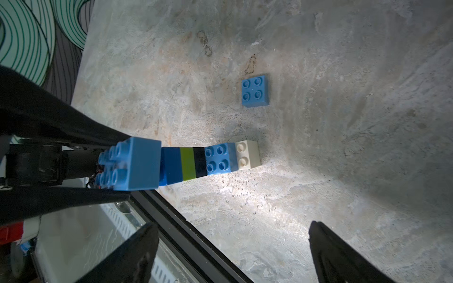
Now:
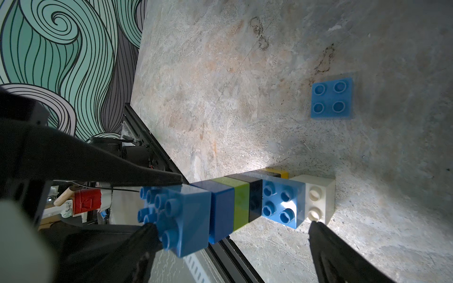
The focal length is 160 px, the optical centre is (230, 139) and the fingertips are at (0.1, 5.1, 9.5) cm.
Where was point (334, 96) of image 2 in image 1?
[254, 87]
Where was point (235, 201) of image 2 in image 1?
[182, 157]
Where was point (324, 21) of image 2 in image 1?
[248, 38]
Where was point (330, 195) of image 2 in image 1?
[254, 152]
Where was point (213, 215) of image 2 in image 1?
[165, 165]
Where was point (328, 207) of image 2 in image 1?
[253, 160]
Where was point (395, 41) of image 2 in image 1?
[287, 54]
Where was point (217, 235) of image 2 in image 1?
[168, 182]
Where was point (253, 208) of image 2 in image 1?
[200, 171]
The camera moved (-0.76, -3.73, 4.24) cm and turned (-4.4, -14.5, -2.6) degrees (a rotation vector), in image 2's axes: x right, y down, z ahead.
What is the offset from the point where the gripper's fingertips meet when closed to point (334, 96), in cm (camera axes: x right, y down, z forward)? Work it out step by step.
Match in image 1: (254, 87)
Lens distortion: small
Corrected for the turn = (254, 87) rotated by (4.4, 14.5, 2.6) degrees = (302, 71)
Disparity in x = 302 - 334 = -32 px
Pixels from centre = 302 - 230 = 72 px
Depth = (focal length · move right - pixels from centre · move ahead) / disparity = (160 · (-0.76) - 72 · 4.24) / (-32) = (-121.6 - 305.28) / (-32) = -426.88 / (-32) = 13.3 cm
Right of the camera ≈ 8.6 cm
Down from the camera ≈ -3.4 cm
Offset = (right, down, depth) - fingertips = (8.6, -3.4, 13.3) - (0.1, 5.1, 9.5) = (8.5, -8.5, 3.8) cm
Between the fingers? no
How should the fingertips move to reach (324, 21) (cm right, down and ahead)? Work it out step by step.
Match in image 1: (248, 38)
Lens distortion: small
Corrected for the turn = (248, 38) rotated by (4.4, 14.5, 2.6) degrees = (299, 14)
Disparity in x = 299 - 324 = -25 px
Pixels from centre = 299 - 230 = 69 px
Depth = (focal length · move right - pixels from centre · move ahead) / disparity = (160 · (-0.76) - 69 · 4.24) / (-25) = (-121.6 - 292.56) / (-25) = -414.16 / (-25) = 16.6 cm
Right of the camera ≈ 9.8 cm
Down from the camera ≈ -11.5 cm
Offset = (right, down, depth) - fingertips = (9.8, -11.5, 16.6) - (0.1, 5.1, 9.5) = (9.7, -16.6, 7.1) cm
Between the fingers? no
